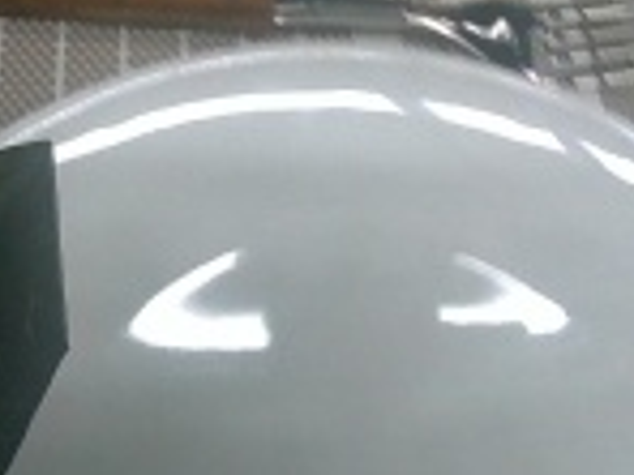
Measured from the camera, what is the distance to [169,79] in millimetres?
167

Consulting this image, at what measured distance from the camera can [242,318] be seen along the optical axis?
0.169 meters

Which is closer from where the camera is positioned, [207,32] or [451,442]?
[451,442]

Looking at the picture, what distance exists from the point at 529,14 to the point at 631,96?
31 millimetres

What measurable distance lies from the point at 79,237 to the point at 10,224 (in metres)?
0.079

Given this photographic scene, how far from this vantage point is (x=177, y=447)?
6.22 inches

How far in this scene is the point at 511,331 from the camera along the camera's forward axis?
177mm

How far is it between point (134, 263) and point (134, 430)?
1.15 inches

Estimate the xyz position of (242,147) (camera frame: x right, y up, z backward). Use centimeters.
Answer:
(-1.4, 1.7, -17.3)

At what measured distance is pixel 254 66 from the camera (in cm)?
17.2

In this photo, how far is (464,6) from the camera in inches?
8.56

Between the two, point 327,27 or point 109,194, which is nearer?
point 109,194

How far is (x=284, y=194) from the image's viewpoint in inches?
6.96

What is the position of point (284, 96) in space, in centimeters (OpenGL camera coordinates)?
(-0.6, 2.7, -17.5)

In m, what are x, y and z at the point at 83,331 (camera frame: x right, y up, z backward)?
(-0.041, -0.016, -0.163)

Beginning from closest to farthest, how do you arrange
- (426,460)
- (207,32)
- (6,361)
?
(6,361) → (426,460) → (207,32)

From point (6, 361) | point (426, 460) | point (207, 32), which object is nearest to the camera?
point (6, 361)

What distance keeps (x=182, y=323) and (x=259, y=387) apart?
0.018 metres

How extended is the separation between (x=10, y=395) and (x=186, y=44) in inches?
4.90

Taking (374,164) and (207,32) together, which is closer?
(374,164)

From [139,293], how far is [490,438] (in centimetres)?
6.8

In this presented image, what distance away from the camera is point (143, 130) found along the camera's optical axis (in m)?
0.166

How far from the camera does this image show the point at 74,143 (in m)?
0.163
